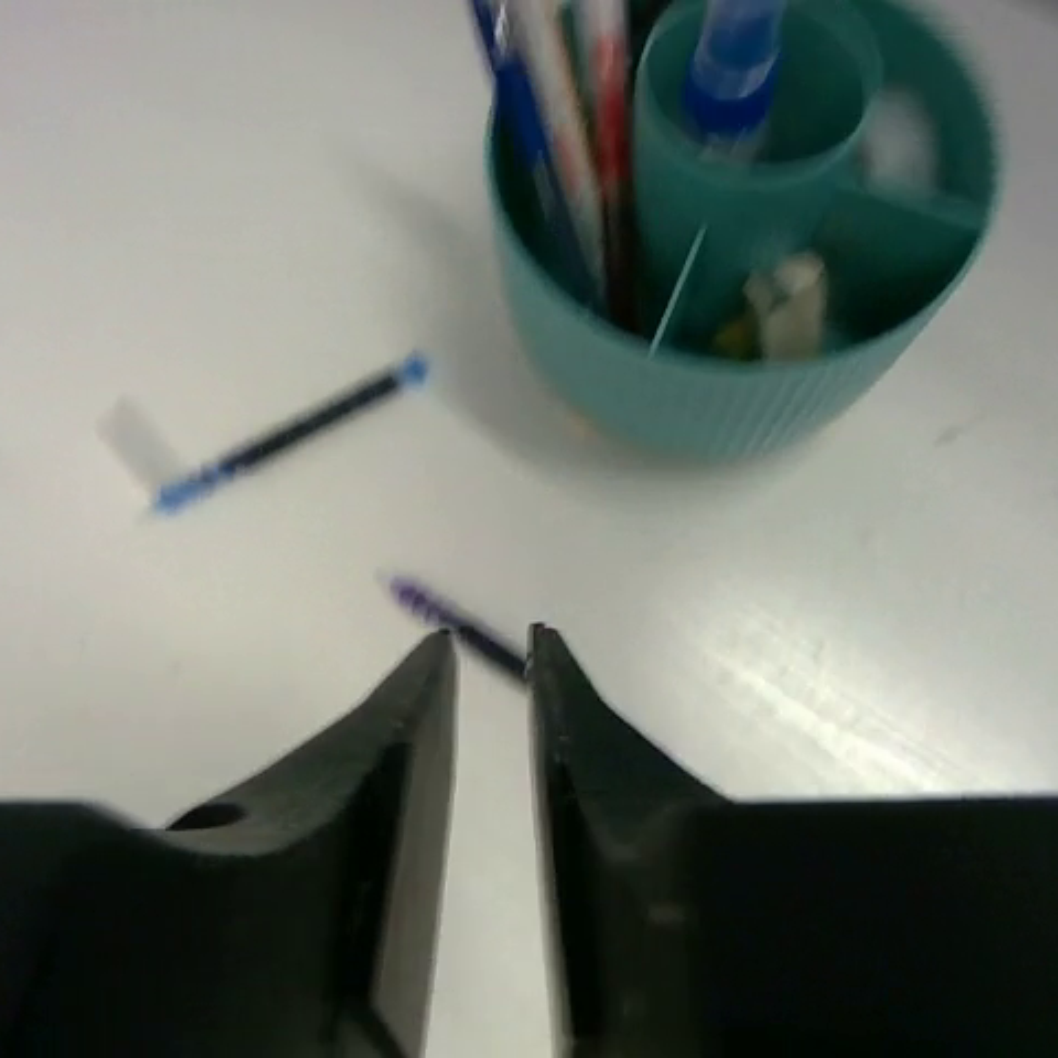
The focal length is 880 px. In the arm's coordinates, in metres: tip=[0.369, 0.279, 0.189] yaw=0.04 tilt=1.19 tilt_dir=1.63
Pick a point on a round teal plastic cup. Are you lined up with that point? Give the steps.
Round teal plastic cup: pixel (898, 252)
Going straight down, the gripper lands at: (533, 735)
Error right in the picture ~ 0.111 m
Error up in the picture ~ 0.126 m
Picture right, in the arm's axes = (cos(yaw), sin(yaw)) = (cos(0.04), sin(0.04)) = (0.999, 0.040)
Picture up, in the arm's axes = (-sin(yaw), cos(yaw)) = (-0.040, 0.999)
Move = error right * picture right + error up * picture up = 0.111 * (0.999, 0.040) + 0.126 * (-0.040, 0.999) = (0.106, 0.130) m
Goal = tip + move = (0.369, 0.279) + (0.106, 0.130) = (0.475, 0.409) m
Distance to move = sqrt(0.106**2 + 0.130**2) = 0.168 m
Lined up (within 0.02 m)? 0.168 >= 0.02, so no
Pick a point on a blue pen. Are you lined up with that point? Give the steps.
Blue pen: pixel (514, 93)
Going straight down, the gripper lands at: (533, 735)
Error right in the picture ~ 0.002 m
Error up in the picture ~ 0.171 m
Picture right, in the arm's axes = (cos(yaw), sin(yaw)) = (cos(0.04), sin(0.04)) = (0.999, 0.040)
Picture up, in the arm's axes = (-sin(yaw), cos(yaw)) = (-0.040, 0.999)
Move = error right * picture right + error up * picture up = 0.002 * (0.999, 0.040) + 0.171 * (-0.040, 0.999) = (-0.005, 0.171) m
Goal = tip + move = (0.369, 0.279) + (-0.005, 0.171) = (0.364, 0.450) m
Distance to move = sqrt((-0.005)**2 + 0.171**2) = 0.171 m
Lined up (within 0.02 m)? 0.171 >= 0.02, so no
